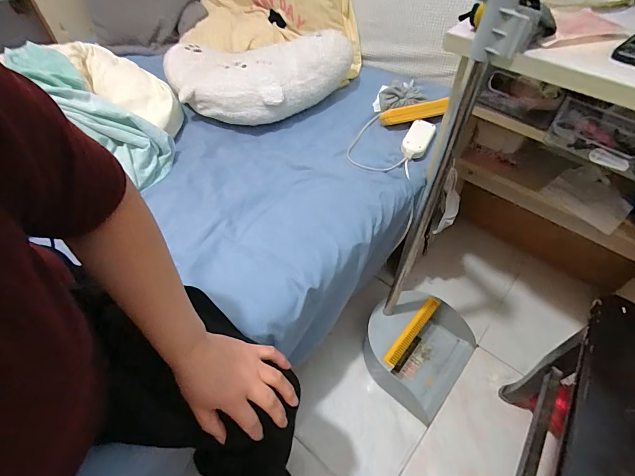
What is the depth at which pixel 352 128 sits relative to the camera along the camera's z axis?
908 millimetres

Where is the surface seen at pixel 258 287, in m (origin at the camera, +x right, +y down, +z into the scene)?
(-0.103, 0.086, 0.604)

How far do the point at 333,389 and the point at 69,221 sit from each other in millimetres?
792

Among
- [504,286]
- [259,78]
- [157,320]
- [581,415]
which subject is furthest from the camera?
[504,286]

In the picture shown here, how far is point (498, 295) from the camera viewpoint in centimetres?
113.6

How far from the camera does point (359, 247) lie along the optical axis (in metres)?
0.698

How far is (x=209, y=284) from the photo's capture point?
58.8cm

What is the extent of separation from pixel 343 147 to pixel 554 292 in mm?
923

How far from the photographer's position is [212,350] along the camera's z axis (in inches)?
16.13

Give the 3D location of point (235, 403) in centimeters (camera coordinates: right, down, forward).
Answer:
(-9.4, 19.0, 39.6)

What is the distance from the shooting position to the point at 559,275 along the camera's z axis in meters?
1.182

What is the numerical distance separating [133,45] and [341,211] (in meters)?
0.976

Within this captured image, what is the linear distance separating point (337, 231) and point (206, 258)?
255 millimetres

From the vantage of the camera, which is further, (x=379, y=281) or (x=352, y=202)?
(x=379, y=281)

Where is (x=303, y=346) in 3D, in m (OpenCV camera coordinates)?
(-0.030, 0.234, 0.744)

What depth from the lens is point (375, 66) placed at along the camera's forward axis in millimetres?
1023

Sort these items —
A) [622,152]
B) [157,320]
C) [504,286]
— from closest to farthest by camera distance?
[157,320] < [622,152] < [504,286]

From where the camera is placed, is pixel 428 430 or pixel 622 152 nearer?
pixel 622 152

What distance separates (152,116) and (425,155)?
2.199ft

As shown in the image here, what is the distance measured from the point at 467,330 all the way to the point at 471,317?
0.064 meters

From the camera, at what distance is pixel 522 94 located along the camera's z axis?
2.045 feet

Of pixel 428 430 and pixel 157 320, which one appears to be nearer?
pixel 157 320

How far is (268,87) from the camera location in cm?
85.4
